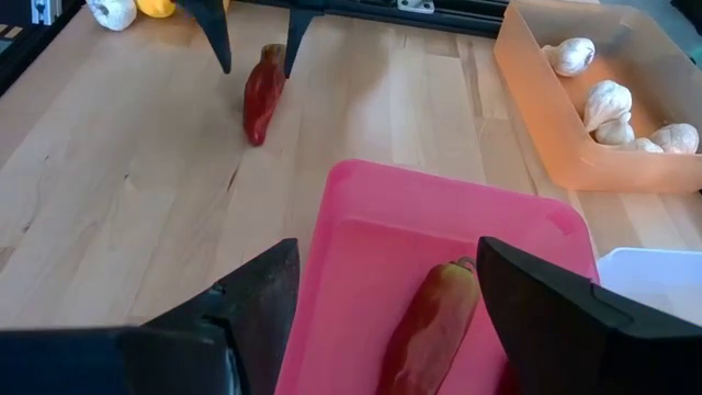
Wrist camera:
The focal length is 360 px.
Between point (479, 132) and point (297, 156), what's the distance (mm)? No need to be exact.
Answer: Best guess: 200 mm.
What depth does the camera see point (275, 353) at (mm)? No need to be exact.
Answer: Point (275, 353) sits about 87 mm away.
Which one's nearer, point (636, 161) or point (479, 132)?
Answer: Point (636, 161), I think.
